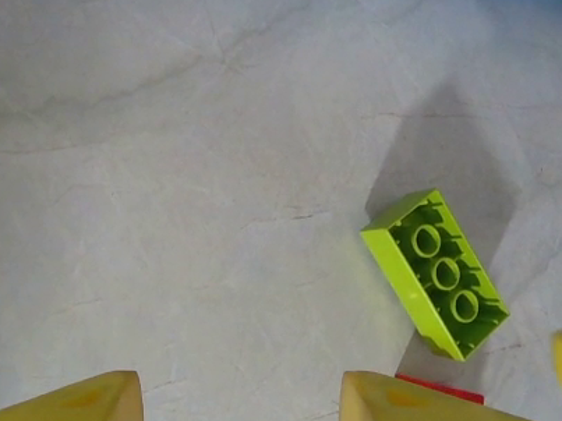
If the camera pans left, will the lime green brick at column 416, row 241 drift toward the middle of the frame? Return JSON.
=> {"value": "no"}
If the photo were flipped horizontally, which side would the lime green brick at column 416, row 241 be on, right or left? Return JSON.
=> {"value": "left"}
